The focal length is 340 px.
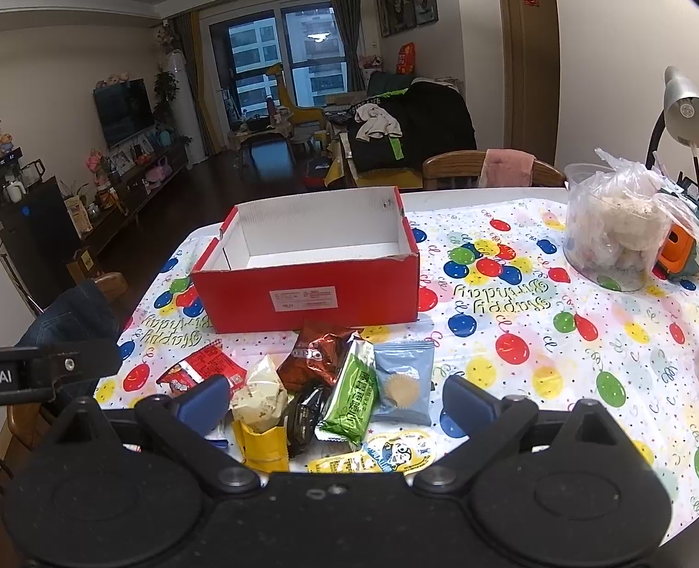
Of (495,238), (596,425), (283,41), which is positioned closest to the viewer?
(596,425)

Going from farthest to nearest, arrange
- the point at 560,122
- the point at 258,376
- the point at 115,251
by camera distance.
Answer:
the point at 115,251 > the point at 560,122 > the point at 258,376

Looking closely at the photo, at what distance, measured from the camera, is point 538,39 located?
1.686 m

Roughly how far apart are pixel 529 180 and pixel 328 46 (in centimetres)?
452.1

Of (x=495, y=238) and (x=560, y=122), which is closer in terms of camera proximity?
(x=495, y=238)

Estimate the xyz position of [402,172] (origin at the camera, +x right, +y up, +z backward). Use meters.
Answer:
(0.349, 0.726, -2.137)

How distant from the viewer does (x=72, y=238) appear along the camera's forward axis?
6.015 ft

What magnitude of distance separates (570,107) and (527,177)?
1.647ft

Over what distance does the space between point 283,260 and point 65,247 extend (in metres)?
2.192

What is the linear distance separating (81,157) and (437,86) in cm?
305.6

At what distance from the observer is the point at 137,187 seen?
2.883 meters

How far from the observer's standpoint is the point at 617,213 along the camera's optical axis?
1.286ft

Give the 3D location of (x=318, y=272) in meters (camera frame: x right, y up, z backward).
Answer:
(-0.035, 0.013, -0.392)

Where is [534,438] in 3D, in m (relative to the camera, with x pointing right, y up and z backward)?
(0.052, -0.042, -0.078)

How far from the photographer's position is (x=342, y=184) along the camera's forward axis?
235.0cm

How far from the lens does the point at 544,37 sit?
1.672 m

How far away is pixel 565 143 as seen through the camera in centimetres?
109.6

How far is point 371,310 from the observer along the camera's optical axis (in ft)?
1.410

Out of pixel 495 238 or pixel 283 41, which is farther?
pixel 283 41

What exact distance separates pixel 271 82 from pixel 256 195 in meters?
2.561

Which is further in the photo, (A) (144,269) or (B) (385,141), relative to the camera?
(A) (144,269)

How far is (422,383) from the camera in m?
0.321

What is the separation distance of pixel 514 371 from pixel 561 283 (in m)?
0.206
